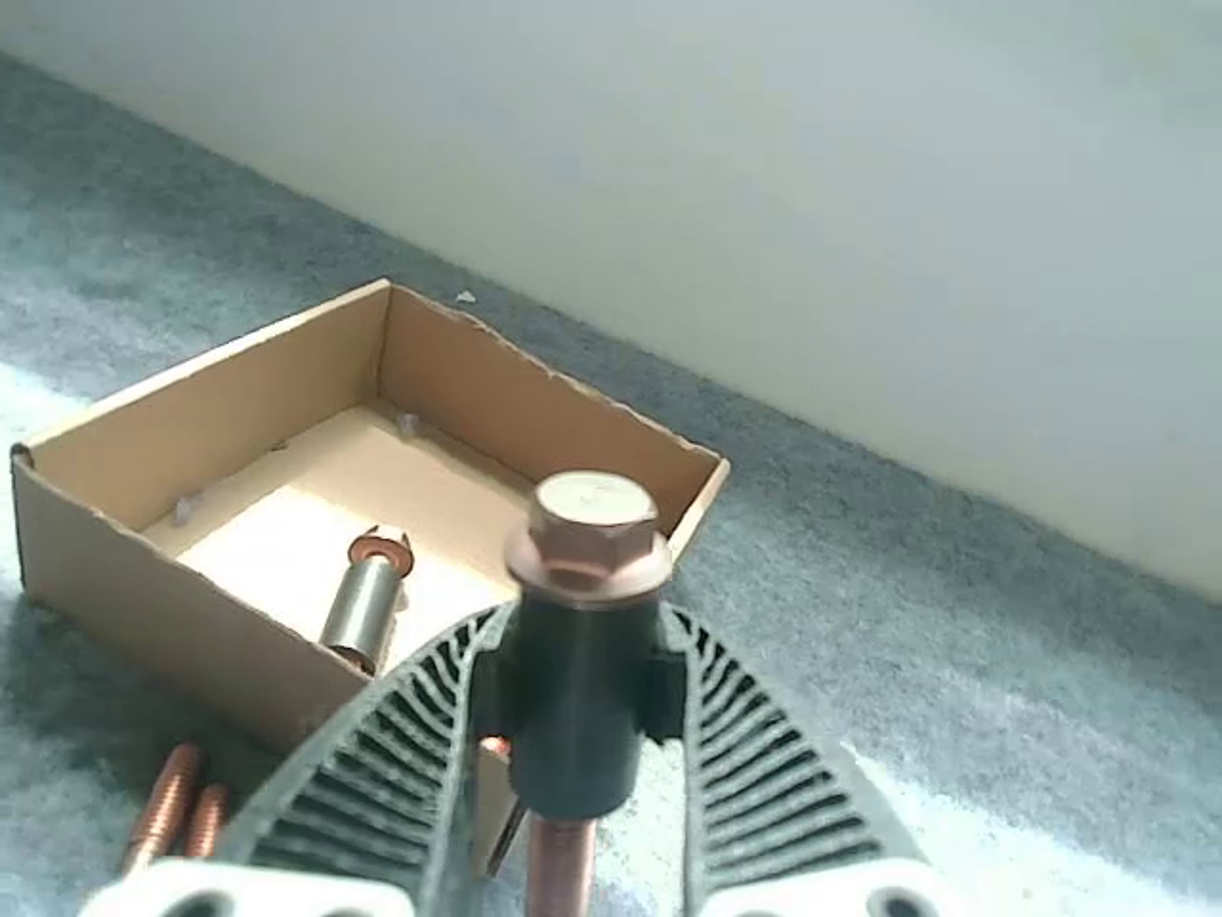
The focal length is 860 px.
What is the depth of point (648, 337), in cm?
47.2
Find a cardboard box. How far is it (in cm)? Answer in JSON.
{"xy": [273, 430], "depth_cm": 30.7}
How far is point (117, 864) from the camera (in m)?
0.19
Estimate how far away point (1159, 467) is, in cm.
42.9
